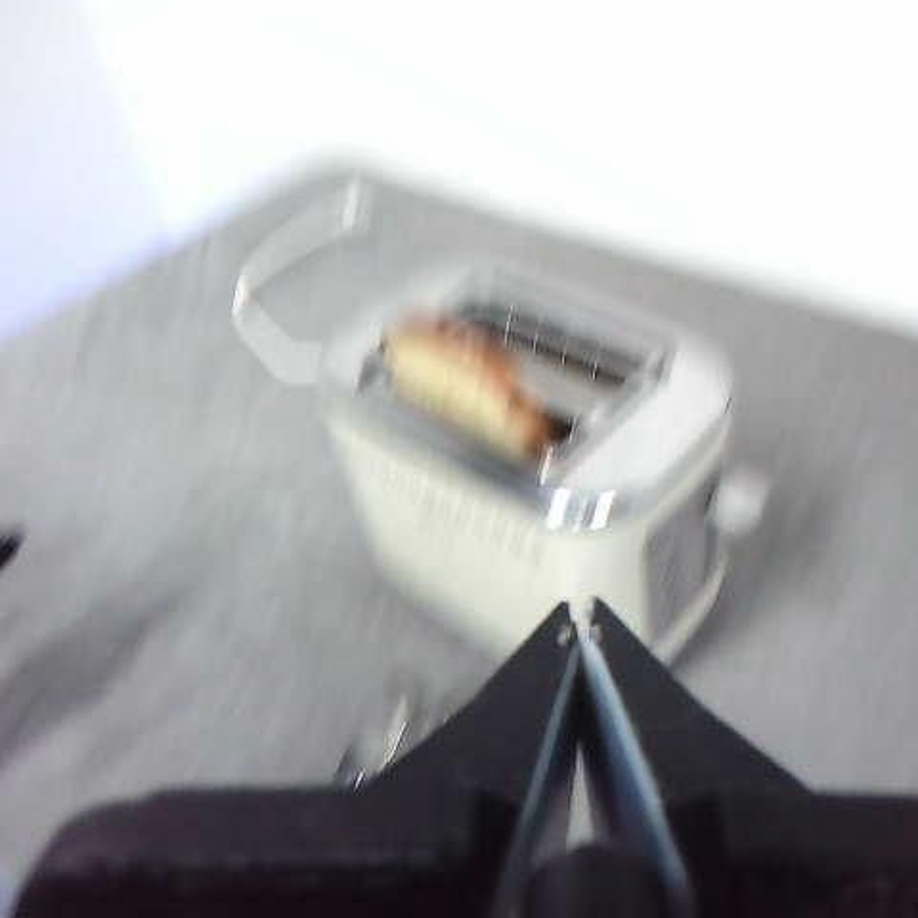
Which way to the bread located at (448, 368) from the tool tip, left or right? Left
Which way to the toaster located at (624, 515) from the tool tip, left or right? Right
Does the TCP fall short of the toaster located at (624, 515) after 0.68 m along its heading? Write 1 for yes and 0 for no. 0
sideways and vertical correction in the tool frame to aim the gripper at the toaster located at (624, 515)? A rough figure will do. Right by 0.02 m, down by 0.11 m
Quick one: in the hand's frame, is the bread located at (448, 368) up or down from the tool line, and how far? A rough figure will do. Down by 0.05 m
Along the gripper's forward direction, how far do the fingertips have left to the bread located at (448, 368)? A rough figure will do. 0.36 m
